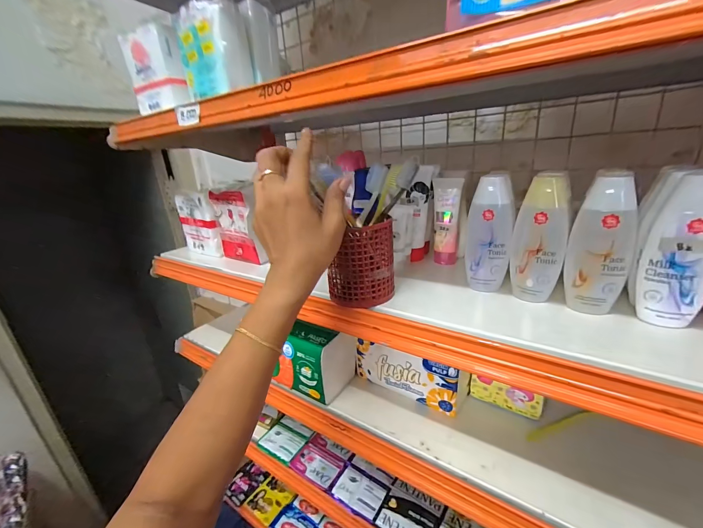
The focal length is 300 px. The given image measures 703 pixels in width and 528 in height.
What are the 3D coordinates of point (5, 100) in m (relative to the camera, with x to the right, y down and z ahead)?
(-1.003, -0.474, 0.881)

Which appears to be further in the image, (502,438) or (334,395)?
(502,438)

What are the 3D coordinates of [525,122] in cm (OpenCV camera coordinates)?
(36.8, -29.8, 64.4)

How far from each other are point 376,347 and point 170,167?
135.9 centimetres

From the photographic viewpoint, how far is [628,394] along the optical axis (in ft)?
0.794

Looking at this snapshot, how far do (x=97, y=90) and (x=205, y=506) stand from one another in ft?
4.817

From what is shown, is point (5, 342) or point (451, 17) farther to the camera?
point (5, 342)

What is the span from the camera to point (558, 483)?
1.193 ft

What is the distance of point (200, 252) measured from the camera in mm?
616

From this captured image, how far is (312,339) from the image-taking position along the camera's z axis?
0.470 meters

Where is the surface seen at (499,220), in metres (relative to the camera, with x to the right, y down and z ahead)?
(0.169, -0.050, 0.346)

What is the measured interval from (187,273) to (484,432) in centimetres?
68.1

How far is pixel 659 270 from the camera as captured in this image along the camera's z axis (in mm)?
272

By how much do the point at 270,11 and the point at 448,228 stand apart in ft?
1.387

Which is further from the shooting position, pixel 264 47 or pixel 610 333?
pixel 264 47

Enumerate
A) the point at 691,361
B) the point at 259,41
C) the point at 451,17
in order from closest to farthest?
the point at 451,17 → the point at 691,361 → the point at 259,41

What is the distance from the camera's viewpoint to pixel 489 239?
35.1cm

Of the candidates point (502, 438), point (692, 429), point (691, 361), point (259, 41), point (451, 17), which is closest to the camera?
point (692, 429)

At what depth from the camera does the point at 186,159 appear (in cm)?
130.1

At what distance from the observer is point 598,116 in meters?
0.470

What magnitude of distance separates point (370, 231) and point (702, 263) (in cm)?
28.8

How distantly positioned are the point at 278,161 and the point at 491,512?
1.454 ft

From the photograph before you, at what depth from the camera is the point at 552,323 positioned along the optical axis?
347mm
